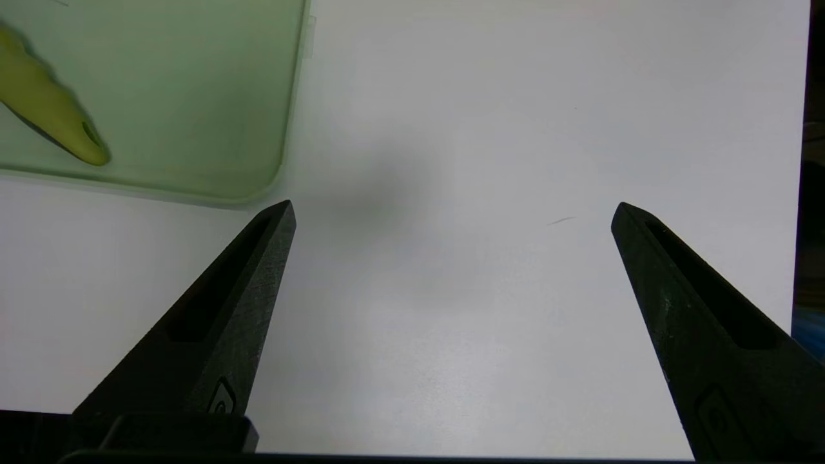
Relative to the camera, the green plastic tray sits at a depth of 28 centimetres.
